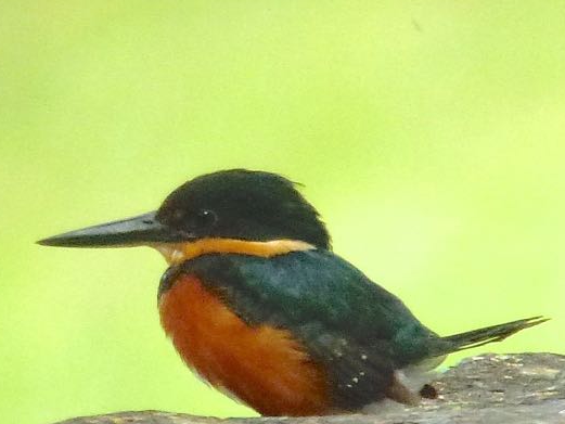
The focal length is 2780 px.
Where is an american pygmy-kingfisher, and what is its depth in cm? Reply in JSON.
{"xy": [277, 303], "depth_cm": 62.1}
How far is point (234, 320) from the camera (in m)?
0.62
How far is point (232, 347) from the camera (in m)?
0.62
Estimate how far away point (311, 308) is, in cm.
62.2
